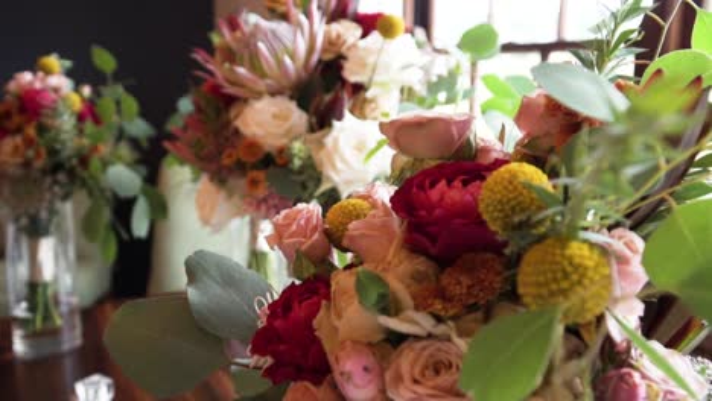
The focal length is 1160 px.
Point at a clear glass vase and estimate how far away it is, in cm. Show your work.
Location: (43, 281)
Endpoints: (41, 207), (44, 356)
Span in the image = sqrt((44 - 41)^2 + (356 - 207)^2) = 149 px
True span: about 18.9 cm
Distance from the camera = focal length * true span / span in the image = 1160 * 18.9 / 149 = 147.1 cm
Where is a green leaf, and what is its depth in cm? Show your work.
Location: (580, 90)
Endpoints: (533, 69), (623, 110)
Span in the image = sqrt((623 - 533)^2 + (110 - 69)^2) = 99 px
True span: about 4.2 cm
Distance from the camera = focal length * true span / span in the image = 1160 * 4.2 / 99 = 49.2 cm
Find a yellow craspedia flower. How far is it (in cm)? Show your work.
Location: (566, 278)
Endpoints: (519, 265), (610, 290)
Span in the image = sqrt((610 - 519)^2 + (290 - 265)^2) = 94 px
True span: about 3.9 cm
Distance from the camera = focal length * true span / span in the image = 1160 * 3.9 / 94 = 48.1 cm
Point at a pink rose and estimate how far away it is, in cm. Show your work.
Location: (428, 134)
Endpoints: (385, 135), (469, 131)
Span in the image = sqrt((469 - 385)^2 + (135 - 131)^2) = 84 px
True span: about 4.1 cm
Distance from the camera = focal length * true span / span in the image = 1160 * 4.1 / 84 = 56.6 cm
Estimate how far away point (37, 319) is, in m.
1.458
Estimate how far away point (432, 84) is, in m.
1.135
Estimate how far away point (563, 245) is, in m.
0.473
